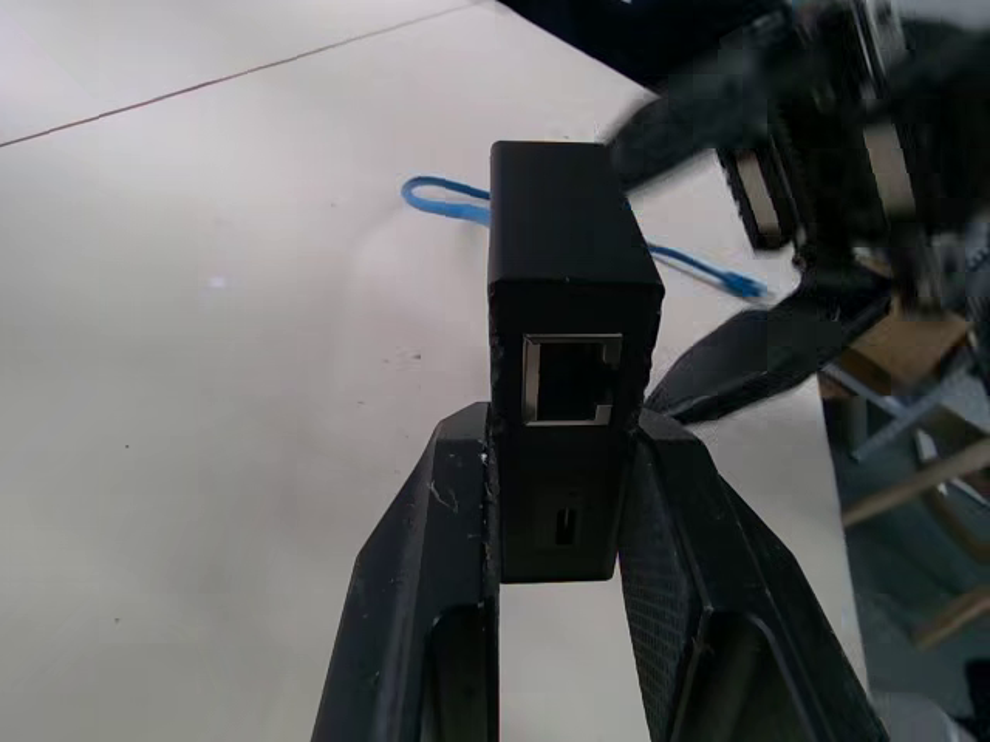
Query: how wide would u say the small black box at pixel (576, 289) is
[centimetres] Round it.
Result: 2 centimetres
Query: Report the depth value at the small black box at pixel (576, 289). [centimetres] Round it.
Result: 7 centimetres
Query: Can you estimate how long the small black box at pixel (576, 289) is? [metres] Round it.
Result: 0.07 metres
